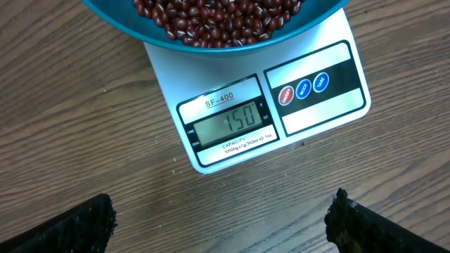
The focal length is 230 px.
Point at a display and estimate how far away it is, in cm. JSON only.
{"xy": [241, 119], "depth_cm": 18.1}
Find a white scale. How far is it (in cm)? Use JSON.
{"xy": [254, 101], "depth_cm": 17.9}
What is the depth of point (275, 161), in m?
0.199
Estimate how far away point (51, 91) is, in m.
0.205
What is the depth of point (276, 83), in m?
0.177
